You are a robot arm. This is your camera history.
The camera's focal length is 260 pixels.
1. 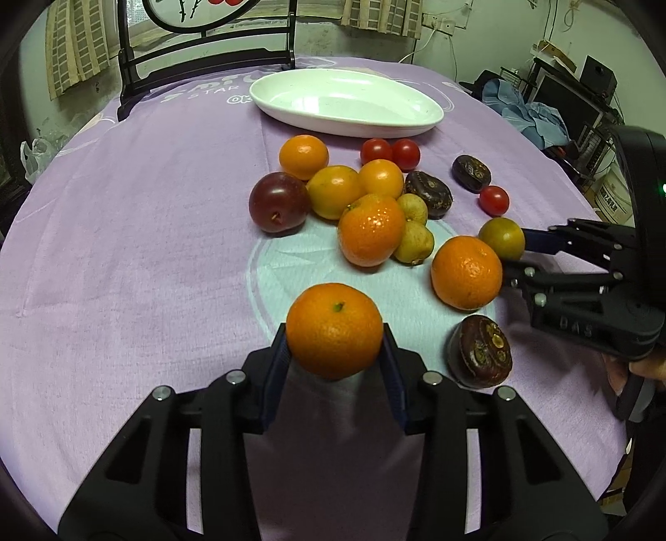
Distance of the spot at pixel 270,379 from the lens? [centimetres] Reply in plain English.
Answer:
The spot at pixel 270,379 appears at a camera distance of 7.9 cm.
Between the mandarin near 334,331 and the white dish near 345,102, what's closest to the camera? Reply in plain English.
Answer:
Comparing how far the mandarin near 334,331 and the white dish near 345,102 are from the camera, the nearer is the mandarin.
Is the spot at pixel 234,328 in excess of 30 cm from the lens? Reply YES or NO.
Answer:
NO
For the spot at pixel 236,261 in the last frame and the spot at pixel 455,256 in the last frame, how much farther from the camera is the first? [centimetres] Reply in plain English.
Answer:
The spot at pixel 236,261 in the last frame sits deeper in the scene than the spot at pixel 455,256 in the last frame, by 2.0 cm.
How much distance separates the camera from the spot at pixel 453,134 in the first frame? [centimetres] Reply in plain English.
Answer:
The spot at pixel 453,134 in the first frame appears at a camera distance of 29.5 cm.
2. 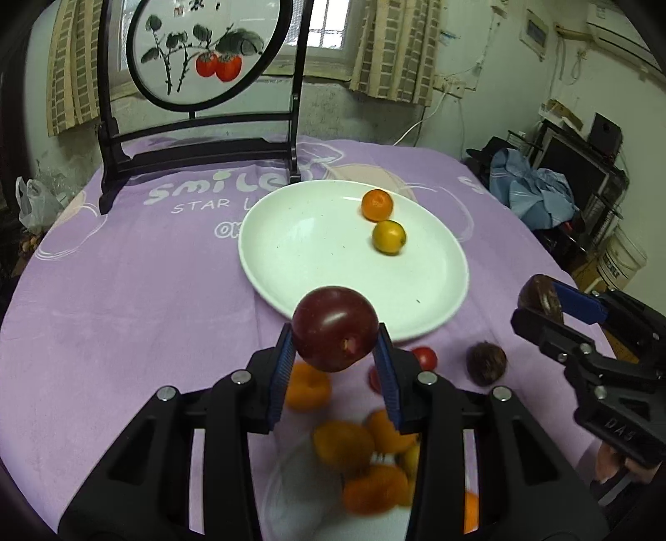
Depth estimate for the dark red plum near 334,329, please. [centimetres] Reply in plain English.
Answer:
In this image, the depth of the dark red plum near 334,329 is roughly 9.6 cm.
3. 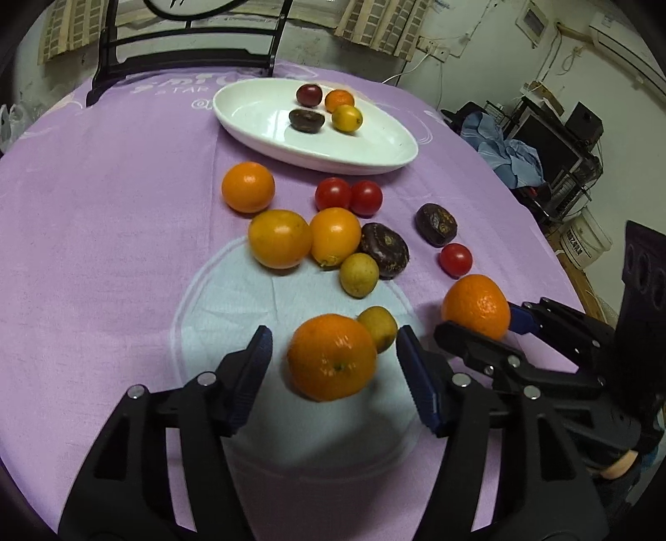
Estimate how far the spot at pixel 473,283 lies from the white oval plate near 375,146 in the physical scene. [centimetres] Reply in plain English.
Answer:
The white oval plate near 375,146 and the spot at pixel 473,283 are 24.0 cm apart.
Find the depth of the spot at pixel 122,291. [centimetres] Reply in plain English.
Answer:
The camera is separated from the spot at pixel 122,291 by 11.4 cm.
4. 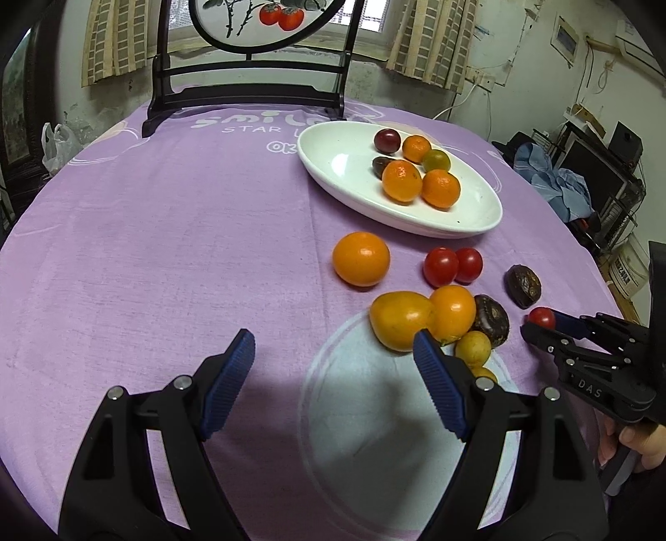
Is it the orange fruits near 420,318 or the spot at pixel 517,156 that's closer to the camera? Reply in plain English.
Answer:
Between the orange fruits near 420,318 and the spot at pixel 517,156, the one more in the foreground is the orange fruits near 420,318.
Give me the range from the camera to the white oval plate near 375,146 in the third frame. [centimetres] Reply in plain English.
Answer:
The distance between the lens and the white oval plate near 375,146 in the third frame is 30.3 cm.
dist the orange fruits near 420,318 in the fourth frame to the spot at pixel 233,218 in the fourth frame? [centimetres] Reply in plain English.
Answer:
The straight-line distance between the orange fruits near 420,318 in the fourth frame and the spot at pixel 233,218 in the fourth frame is 16.2 cm.
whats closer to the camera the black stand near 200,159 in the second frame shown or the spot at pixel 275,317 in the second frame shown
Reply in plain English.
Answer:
Between the black stand near 200,159 in the second frame shown and the spot at pixel 275,317 in the second frame shown, the one more in the foreground is the spot at pixel 275,317 in the second frame shown.
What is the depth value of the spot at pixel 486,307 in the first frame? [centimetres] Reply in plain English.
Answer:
The spot at pixel 486,307 in the first frame has a depth from the camera of 14.7 cm.
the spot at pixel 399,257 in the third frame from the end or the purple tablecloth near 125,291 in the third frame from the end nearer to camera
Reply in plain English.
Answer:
Between the spot at pixel 399,257 in the third frame from the end and the purple tablecloth near 125,291 in the third frame from the end, the one closer to the camera is the purple tablecloth near 125,291 in the third frame from the end.
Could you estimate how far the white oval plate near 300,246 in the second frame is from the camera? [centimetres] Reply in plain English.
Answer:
Relative to the camera, the white oval plate near 300,246 in the second frame sits at a depth of 28.9 cm.
